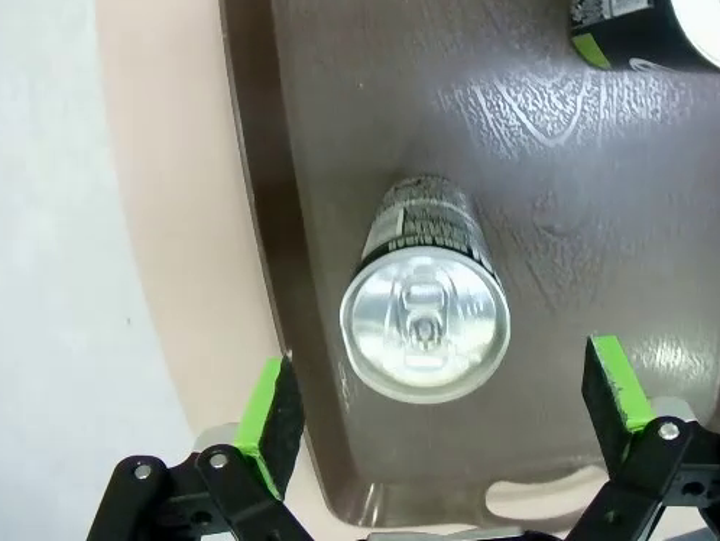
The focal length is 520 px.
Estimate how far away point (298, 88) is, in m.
0.26
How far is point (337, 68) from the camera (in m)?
0.25
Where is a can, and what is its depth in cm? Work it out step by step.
Pixel: (424, 313)
Edge pixels: (340, 322), (492, 267)
Span in pixels = √((492 - 340)² + (322 - 267)²) = 162 px
Physical span ≈ 4.9 cm
Distance from the camera = focal length × physical span / span in pixels = 520 × 4.9 / 162 = 15.7 cm
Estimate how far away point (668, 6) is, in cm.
13.5
